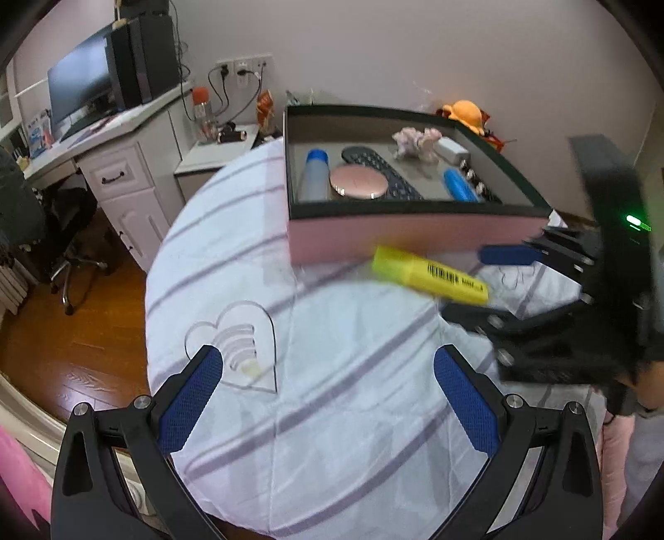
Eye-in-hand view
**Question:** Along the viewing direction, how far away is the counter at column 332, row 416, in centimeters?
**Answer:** Its depth is about 13.3 centimeters.

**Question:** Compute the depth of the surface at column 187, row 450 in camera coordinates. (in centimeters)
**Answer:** Around 11.2 centimeters.

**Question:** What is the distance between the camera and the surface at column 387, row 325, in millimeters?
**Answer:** I'd say 171 millimeters.

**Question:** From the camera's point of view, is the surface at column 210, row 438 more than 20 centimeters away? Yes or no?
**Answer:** No

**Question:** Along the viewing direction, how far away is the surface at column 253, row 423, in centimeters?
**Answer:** It's about 12.7 centimeters away.

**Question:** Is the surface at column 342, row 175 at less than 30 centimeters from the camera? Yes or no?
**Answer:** Yes

